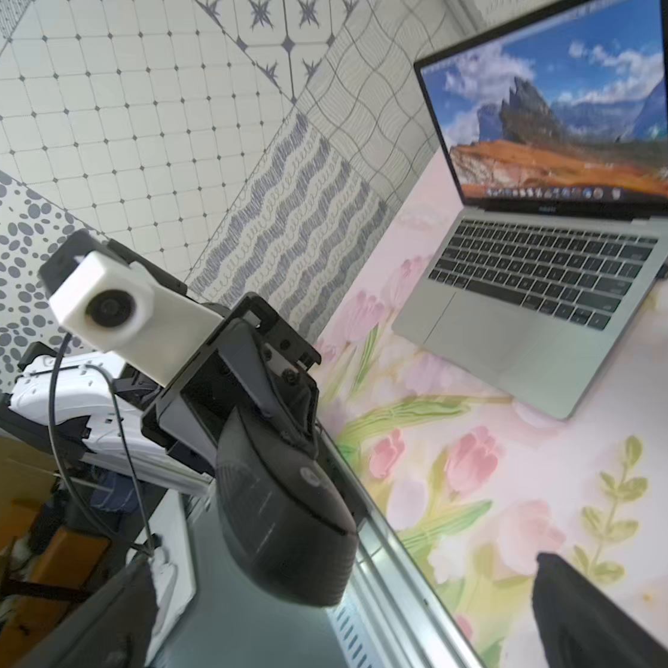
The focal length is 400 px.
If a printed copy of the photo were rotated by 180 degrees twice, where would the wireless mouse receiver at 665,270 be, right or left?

Right

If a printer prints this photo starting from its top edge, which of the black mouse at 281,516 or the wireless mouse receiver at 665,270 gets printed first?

The wireless mouse receiver

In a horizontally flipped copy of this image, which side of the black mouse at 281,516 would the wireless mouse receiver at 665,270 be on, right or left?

Left

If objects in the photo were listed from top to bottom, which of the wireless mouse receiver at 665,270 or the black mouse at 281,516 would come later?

The black mouse

